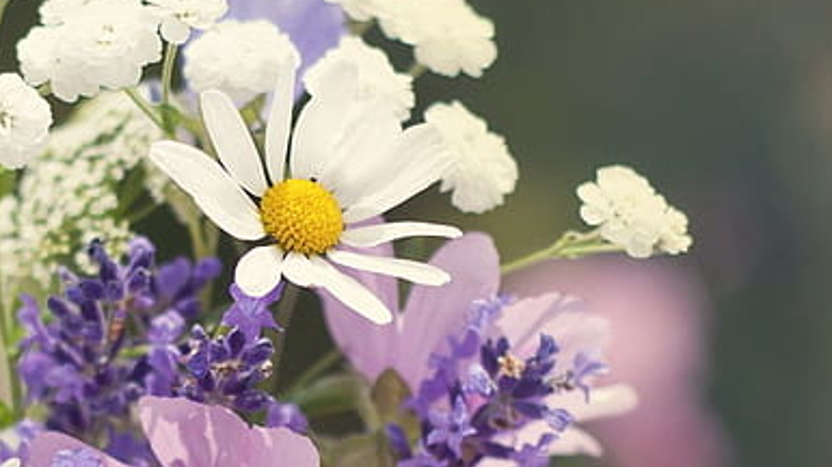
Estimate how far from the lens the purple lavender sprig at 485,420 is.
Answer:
31cm
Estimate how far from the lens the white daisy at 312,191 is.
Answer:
31cm
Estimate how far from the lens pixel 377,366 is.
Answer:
33cm
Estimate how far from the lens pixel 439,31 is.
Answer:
33cm
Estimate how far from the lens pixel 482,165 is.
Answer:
32cm
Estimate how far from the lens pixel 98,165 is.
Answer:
33cm
